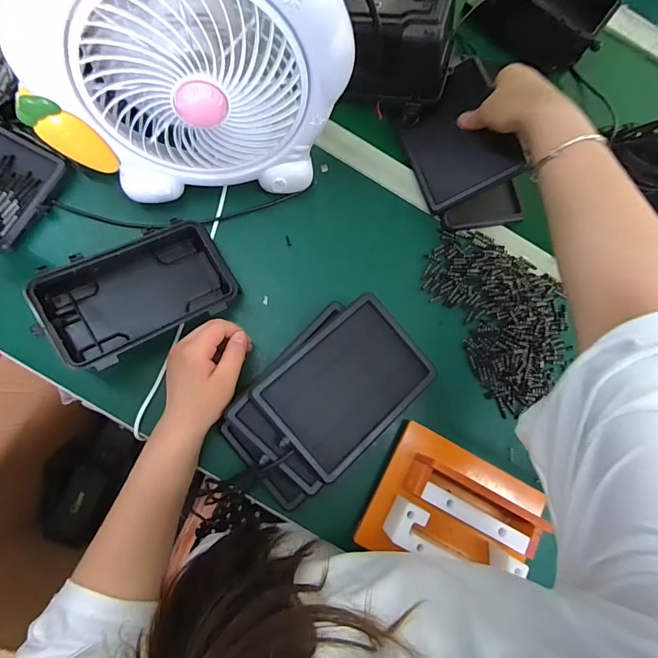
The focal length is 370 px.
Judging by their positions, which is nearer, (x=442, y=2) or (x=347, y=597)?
(x=347, y=597)

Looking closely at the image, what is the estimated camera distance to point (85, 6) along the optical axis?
0.240m

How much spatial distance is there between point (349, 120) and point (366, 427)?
391 mm

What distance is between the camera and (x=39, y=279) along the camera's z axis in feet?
1.122

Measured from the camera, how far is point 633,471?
8.66 inches

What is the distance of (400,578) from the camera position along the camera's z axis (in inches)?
11.25

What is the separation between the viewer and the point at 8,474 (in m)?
0.776

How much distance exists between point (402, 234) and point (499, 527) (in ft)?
1.108

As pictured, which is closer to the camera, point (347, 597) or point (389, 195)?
point (347, 597)

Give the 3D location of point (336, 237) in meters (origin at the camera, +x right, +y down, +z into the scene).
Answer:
(0.009, -0.112, 0.458)

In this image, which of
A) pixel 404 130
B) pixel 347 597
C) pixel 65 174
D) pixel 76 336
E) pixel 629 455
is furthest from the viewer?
pixel 404 130

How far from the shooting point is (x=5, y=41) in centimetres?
25.9

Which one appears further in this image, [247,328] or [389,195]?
[389,195]

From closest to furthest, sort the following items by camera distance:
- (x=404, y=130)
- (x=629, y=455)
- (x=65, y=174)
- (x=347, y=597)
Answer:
1. (x=629, y=455)
2. (x=347, y=597)
3. (x=65, y=174)
4. (x=404, y=130)

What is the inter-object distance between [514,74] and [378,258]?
0.231m

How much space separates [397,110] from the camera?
46.8cm

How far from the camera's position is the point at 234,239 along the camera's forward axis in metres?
0.437

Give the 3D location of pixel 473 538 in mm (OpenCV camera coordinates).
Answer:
(152, 221, 394)

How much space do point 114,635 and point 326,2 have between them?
1.647 ft

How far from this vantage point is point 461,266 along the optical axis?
46.2cm

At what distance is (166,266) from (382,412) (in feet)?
0.921

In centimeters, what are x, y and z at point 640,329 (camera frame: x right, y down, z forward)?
(21.9, 0.0, 26.3)

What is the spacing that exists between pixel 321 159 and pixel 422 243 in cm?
16.3
